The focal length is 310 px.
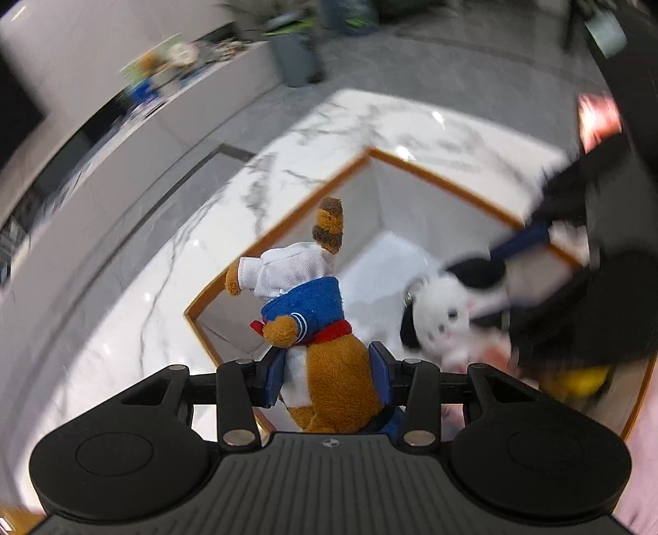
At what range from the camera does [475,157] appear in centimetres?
38.7

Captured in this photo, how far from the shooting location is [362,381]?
0.420 ft

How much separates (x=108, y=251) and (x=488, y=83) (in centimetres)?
217.4

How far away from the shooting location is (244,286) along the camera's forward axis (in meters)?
0.15

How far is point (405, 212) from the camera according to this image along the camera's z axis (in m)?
0.29

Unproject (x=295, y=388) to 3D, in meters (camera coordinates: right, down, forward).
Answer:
(-0.014, 0.052, 0.127)

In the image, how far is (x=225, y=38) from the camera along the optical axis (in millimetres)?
1434

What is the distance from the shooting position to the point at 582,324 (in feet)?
0.27

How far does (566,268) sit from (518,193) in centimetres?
21.8

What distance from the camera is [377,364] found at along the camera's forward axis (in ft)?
0.39

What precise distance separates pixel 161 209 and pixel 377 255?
131.1 cm

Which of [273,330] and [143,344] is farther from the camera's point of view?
[143,344]

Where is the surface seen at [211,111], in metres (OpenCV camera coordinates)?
(-0.656, -0.899, 1.458)

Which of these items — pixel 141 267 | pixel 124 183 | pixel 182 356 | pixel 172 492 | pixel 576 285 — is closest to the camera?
pixel 172 492

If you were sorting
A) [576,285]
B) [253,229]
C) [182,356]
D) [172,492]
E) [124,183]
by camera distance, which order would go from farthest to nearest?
[124,183], [253,229], [182,356], [576,285], [172,492]

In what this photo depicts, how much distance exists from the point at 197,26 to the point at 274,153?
1600 millimetres

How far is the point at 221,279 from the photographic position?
23.2 centimetres

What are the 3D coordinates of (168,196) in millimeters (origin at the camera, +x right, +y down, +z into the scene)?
(-779, -363, 1318)

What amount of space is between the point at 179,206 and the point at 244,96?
2.712 feet

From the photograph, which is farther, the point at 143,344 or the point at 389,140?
the point at 389,140

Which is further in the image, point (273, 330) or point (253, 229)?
point (253, 229)

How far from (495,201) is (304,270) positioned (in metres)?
0.31

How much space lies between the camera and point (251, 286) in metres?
0.15
